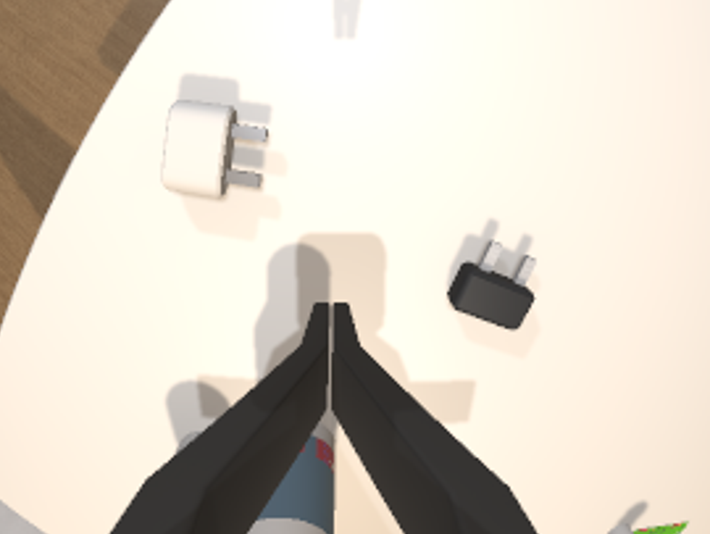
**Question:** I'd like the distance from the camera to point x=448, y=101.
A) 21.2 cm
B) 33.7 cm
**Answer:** A

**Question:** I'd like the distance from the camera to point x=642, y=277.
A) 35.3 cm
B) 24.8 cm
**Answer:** B

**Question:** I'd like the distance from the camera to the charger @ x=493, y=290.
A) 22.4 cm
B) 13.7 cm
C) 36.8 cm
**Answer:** A

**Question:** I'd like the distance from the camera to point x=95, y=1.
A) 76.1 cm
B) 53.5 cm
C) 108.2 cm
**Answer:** A

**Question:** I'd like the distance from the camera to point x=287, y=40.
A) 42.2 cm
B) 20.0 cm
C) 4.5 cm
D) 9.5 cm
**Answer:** B

